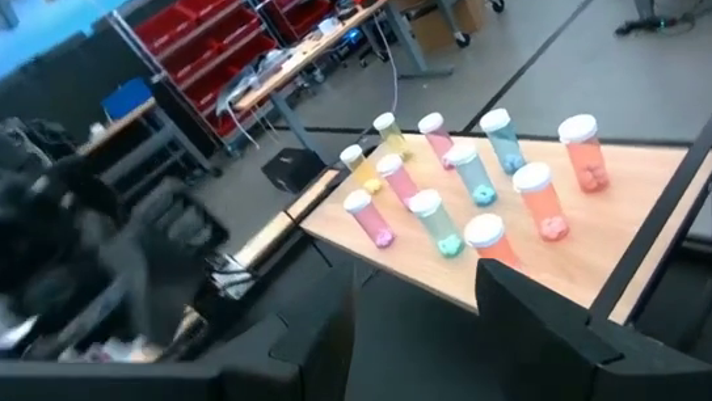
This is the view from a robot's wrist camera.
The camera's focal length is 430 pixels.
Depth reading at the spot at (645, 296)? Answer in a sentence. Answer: From the lens, the spot at (645, 296) is about 0.8 feet away.
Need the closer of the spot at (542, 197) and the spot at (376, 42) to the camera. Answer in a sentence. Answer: In the comparison between the spot at (542, 197) and the spot at (376, 42), the closer to the camera is the spot at (542, 197).
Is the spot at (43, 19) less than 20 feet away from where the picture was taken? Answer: yes
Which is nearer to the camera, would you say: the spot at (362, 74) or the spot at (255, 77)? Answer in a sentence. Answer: Between the spot at (255, 77) and the spot at (362, 74), the nearer to the camera turns out to be the spot at (255, 77).
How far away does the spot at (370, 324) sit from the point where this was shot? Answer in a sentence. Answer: The camera's distance to the spot at (370, 324) comes out to 1.9 feet.
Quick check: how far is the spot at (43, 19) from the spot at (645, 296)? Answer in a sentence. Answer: The direct distance between the spot at (43, 19) and the spot at (645, 296) works out to 16.1 feet.
